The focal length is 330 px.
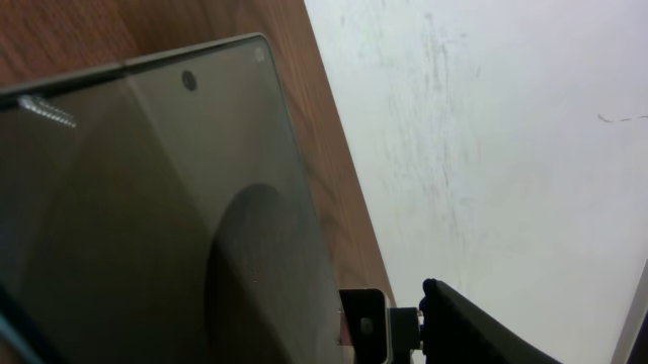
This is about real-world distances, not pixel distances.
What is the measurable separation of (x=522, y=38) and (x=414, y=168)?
7.75 inches

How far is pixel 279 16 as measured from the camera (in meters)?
0.347

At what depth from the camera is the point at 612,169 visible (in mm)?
326

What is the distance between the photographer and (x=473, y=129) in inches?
14.64

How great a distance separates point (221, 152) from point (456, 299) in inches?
2.58

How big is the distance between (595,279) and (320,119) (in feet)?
1.334

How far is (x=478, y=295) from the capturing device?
1.799 feet

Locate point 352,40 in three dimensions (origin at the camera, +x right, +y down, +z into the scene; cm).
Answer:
(2.9, -16.2, 37.4)

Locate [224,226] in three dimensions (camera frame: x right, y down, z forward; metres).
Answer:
(-0.020, 0.009, 0.065)

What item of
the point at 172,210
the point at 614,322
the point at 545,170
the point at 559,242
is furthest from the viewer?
the point at 614,322

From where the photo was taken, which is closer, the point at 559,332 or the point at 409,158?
the point at 409,158

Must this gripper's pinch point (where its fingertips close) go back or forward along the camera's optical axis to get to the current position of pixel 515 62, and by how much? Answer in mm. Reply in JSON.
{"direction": "forward", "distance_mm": 214}

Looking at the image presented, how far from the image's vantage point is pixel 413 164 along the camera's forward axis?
44.4cm

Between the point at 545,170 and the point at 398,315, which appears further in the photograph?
the point at 545,170

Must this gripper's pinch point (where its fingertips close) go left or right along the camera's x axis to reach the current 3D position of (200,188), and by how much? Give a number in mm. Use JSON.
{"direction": "left", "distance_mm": 22}

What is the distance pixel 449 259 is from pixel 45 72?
53.0 cm

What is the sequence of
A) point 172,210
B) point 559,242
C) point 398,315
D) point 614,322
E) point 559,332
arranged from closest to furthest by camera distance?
1. point 172,210
2. point 398,315
3. point 559,242
4. point 614,322
5. point 559,332

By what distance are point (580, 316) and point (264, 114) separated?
1.901 feet

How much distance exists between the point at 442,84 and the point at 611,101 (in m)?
0.148

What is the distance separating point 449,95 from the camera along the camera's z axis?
36.0 cm

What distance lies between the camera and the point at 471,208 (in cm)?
44.3

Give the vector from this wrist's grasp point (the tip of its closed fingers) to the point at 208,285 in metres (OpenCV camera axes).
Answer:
(-0.021, -0.014, -0.034)

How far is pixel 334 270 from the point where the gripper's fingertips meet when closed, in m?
0.413

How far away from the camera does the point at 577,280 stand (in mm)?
430

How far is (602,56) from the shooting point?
276 mm

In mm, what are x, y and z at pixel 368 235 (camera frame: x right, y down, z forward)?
(71, 90, 569)

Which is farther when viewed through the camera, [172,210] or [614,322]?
[614,322]
